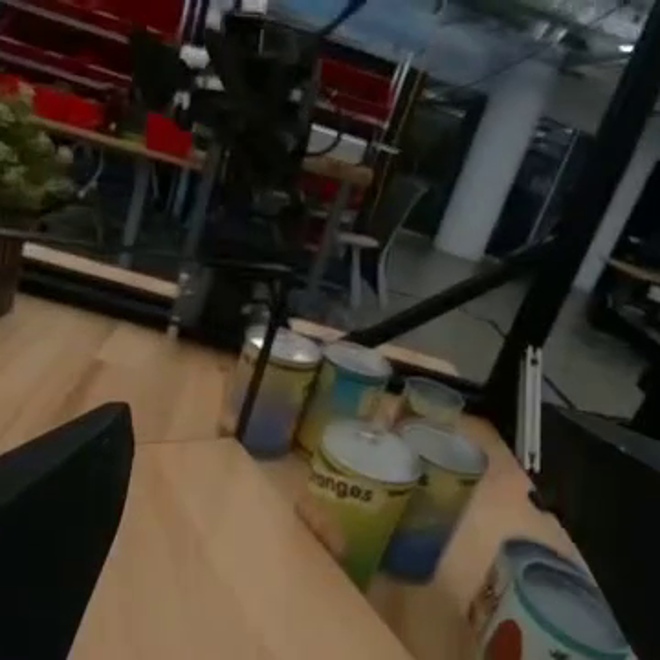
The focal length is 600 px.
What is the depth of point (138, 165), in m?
3.037
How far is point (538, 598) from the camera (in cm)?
33.6
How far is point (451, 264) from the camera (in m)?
4.844
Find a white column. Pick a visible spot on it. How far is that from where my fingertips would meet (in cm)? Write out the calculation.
Where the fingertips would meet: pixel (352, 439), depth ~ 11.0 cm
White column: pixel (488, 165), depth ~ 474.7 cm
Forward = object depth - fingertip depth = 474.7 - 11.0 = 463.7 cm
Right of the fingertips ~ 152.4 cm
Down from the fingertips ~ -138.1 cm
Distance = sqrt(forward**2 + right**2 + down**2) = sqrt(463.7**2 + 152.4**2 + (-138.1)**2) = 507.3 cm
